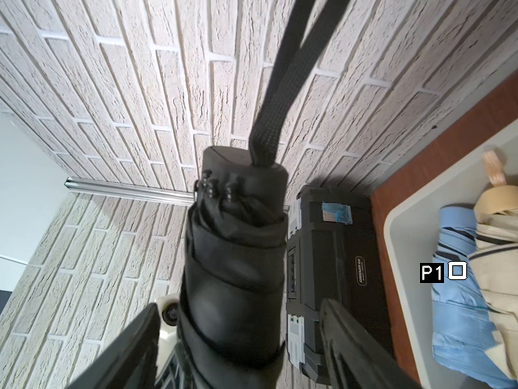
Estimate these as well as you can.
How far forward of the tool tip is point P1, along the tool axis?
Roughly 10.7 centimeters ahead of the tips.
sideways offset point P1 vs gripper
22.1 centimeters to the right, more or less.
